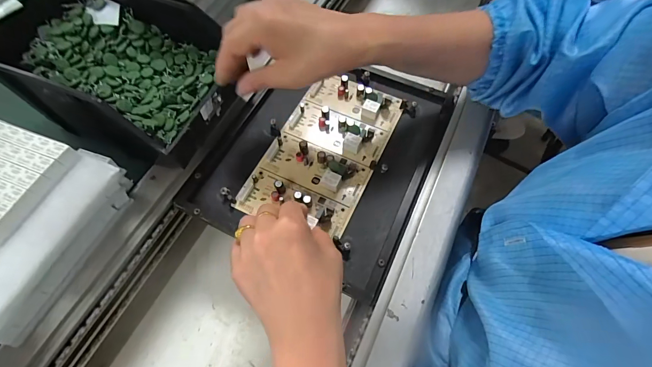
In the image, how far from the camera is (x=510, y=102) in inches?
13.40

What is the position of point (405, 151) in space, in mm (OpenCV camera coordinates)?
(96, -38, 390)

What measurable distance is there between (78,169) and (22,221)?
0.057 metres

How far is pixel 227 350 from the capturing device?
38.8 centimetres

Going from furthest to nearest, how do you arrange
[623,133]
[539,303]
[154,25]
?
[154,25] > [623,133] > [539,303]

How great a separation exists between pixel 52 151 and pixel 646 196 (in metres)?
0.423

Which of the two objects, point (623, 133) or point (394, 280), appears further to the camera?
point (394, 280)

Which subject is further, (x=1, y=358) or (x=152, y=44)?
(x=152, y=44)

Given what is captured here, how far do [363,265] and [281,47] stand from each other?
218mm

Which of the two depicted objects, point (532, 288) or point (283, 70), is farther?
point (283, 70)

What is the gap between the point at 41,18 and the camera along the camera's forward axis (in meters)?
0.361

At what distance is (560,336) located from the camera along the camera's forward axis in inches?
7.37

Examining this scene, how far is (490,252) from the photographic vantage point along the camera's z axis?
281 mm

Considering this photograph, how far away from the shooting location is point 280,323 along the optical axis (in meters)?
0.230

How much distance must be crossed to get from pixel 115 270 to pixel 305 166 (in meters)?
0.222

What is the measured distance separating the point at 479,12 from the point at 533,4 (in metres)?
0.047

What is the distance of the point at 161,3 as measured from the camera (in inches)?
13.64

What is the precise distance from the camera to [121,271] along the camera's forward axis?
1.084 ft

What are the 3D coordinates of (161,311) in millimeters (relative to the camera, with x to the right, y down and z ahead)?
(-207, 160, 406)

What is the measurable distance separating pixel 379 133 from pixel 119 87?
29.8cm

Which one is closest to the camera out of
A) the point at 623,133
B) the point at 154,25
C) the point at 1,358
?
the point at 623,133

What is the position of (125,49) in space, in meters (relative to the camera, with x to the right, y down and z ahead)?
(-0.232, -0.155, 0.376)

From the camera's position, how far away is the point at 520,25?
0.291 m
